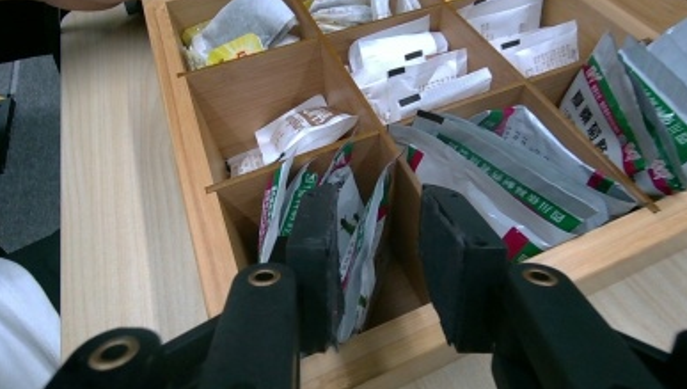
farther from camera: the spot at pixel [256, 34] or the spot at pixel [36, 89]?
the spot at pixel [36, 89]
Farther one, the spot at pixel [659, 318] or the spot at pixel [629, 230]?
the spot at pixel [659, 318]
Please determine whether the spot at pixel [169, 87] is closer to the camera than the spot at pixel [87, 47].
yes
